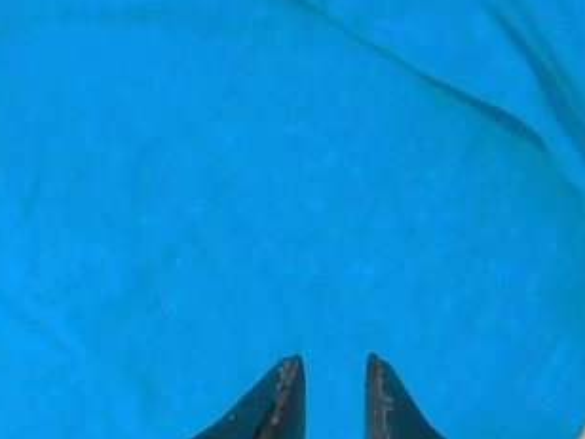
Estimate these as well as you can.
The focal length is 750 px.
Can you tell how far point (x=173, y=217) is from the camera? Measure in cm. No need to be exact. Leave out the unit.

28

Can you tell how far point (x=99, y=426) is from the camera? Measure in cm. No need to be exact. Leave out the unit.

29

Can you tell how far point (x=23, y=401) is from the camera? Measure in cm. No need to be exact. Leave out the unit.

31

